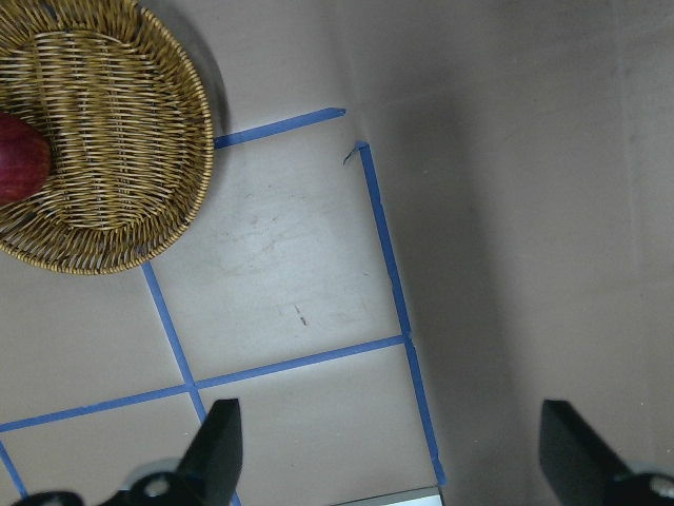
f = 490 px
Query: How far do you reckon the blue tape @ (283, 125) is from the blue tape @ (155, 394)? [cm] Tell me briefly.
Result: Close to 31.4 cm.
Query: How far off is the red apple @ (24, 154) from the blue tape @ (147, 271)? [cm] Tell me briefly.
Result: It's about 14.7 cm.
